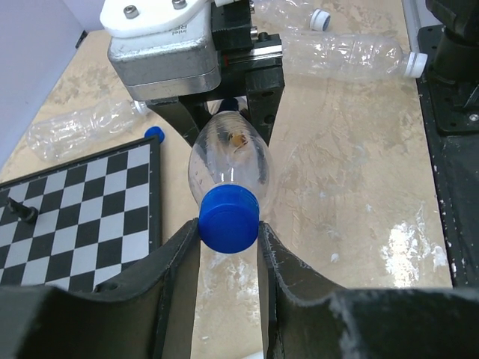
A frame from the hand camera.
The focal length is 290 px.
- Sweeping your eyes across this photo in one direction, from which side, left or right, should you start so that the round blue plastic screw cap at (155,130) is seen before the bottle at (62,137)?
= right
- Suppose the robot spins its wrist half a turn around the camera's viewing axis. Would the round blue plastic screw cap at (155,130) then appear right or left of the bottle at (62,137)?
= left
